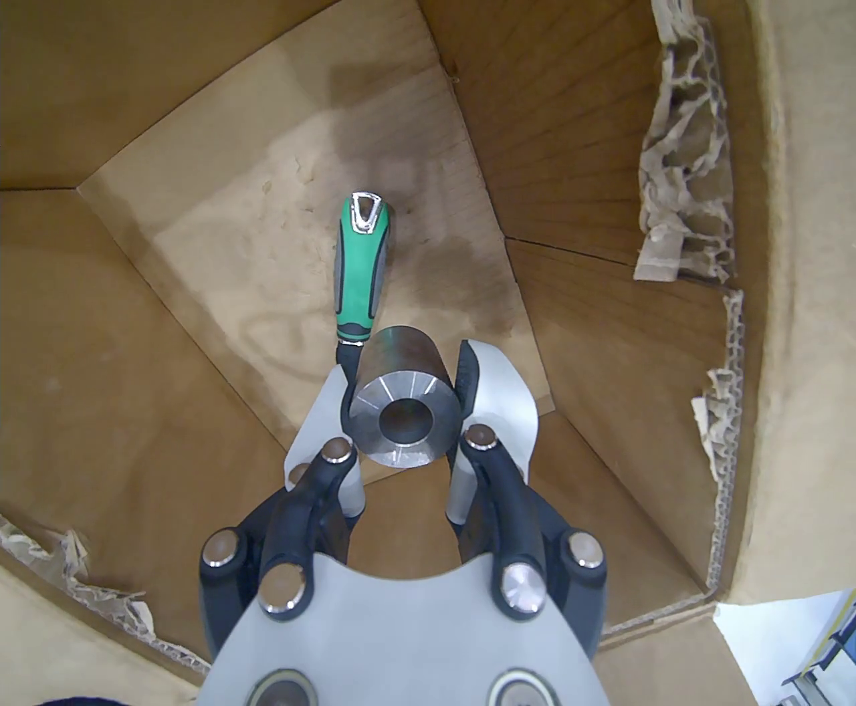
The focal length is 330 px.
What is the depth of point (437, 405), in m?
0.10
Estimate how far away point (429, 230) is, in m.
0.20
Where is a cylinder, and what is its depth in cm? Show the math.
Position in the image: (401, 416)
Endpoints: (353, 397), (456, 397)
Size in the image = 456 - 353 = 103 px
Actual size ~ 3.1 cm
Depth = focal length * actual size / size in the image = 330 * 3.1 / 103 = 9.9 cm
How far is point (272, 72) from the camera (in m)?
0.16
